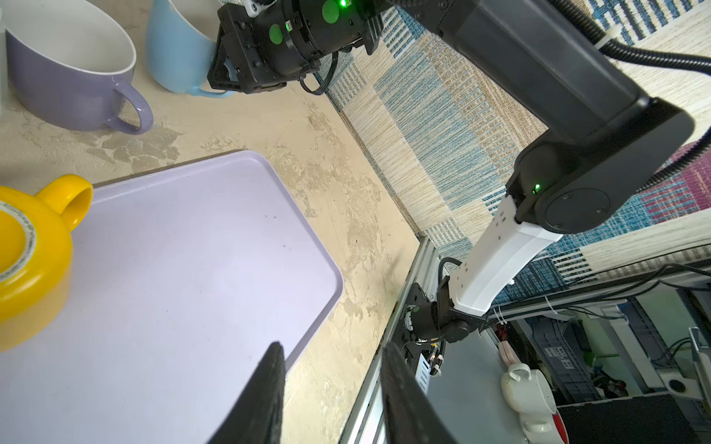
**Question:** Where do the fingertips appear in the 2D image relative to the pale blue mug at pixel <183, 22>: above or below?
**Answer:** below

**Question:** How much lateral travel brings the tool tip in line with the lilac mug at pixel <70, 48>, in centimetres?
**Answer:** left by 28.2 cm

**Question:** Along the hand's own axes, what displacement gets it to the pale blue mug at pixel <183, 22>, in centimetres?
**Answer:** left by 16.2 cm, up by 14.0 cm, forward by 26.1 cm

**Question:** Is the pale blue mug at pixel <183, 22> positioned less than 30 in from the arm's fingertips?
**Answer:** yes

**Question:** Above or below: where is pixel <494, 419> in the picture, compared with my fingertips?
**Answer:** below

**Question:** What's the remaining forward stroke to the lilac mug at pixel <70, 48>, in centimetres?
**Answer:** 25.0 cm

